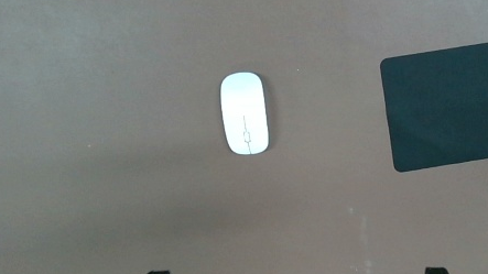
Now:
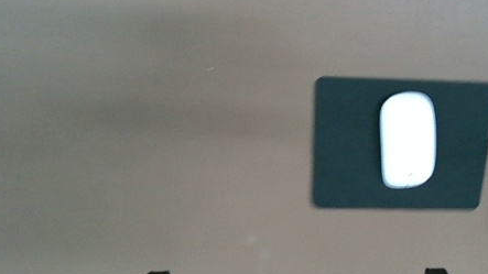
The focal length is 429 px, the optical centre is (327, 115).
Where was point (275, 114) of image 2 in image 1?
[354, 97]
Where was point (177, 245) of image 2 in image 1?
[290, 226]
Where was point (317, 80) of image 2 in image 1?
[381, 63]
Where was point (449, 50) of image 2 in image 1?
[481, 18]
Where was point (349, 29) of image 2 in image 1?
[399, 18]
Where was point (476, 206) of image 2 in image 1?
out of view
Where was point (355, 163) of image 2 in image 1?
[424, 126]
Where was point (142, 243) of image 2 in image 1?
[261, 229]
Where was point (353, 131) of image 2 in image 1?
[417, 99]
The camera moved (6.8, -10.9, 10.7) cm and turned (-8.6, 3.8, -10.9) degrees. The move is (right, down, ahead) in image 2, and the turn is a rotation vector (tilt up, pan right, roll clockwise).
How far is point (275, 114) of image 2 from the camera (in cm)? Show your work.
Same point in image 1: (354, 97)
Lens distortion: small
With the camera's turn undone = (354, 97) rotated by (8.6, -3.8, 10.9) degrees = (335, 35)
Shift in y = 35 − 114 = -79 px
Pixels from centre = 35 − 115 = -80 px
Depth = (focal length × move down − pixels from centre × move ahead) ÷ shift = (429 × (-10.9) − (-80) × 10.7) ÷ (-79) = (-4676.1 − (-856)) ÷ (-79) = -3820.1 ÷ (-79) = 48.4 cm
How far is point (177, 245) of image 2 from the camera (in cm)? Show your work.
Same point in image 1: (290, 226)
Lens distortion: small
With the camera's turn undone = (290, 226) rotated by (8.6, -3.8, 10.9) degrees = (249, 149)
Shift in y = 149 − 245 = -96 px
Pixels from centre = 149 − 115 = 34 px
Depth = (focal length × move down − pixels from centre × move ahead) ÷ shift = (429 × (-10.9) − 34 × 10.7) ÷ (-96) = (-4676.1 − 363.8) ÷ (-96) = -5039.9 ÷ (-96) = 52.5 cm
